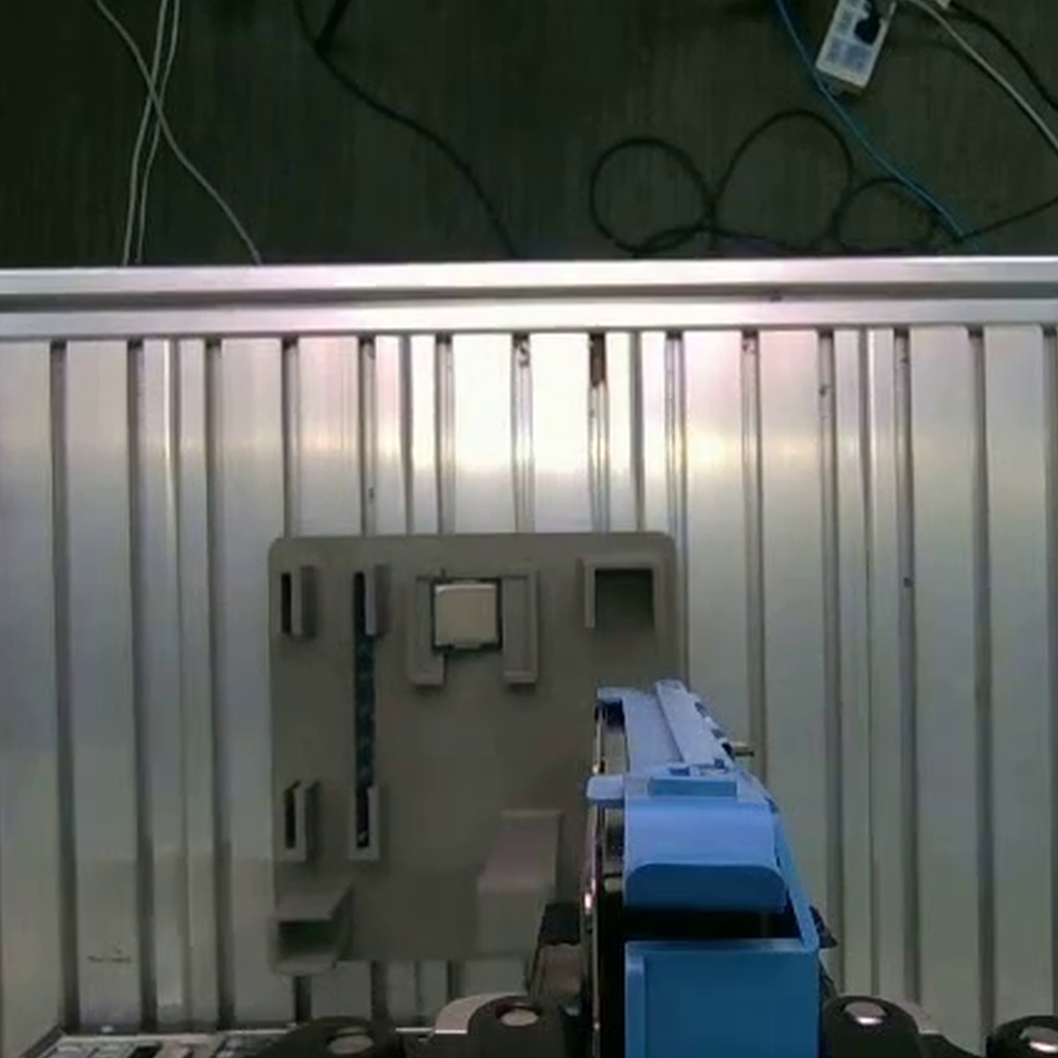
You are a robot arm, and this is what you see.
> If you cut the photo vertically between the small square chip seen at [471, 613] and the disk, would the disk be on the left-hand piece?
no
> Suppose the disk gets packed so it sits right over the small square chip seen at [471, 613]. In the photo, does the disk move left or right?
left
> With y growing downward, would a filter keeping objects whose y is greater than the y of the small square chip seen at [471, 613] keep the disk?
yes
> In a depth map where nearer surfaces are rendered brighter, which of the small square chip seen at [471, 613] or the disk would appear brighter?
the disk
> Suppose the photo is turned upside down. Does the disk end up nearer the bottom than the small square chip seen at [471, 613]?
no
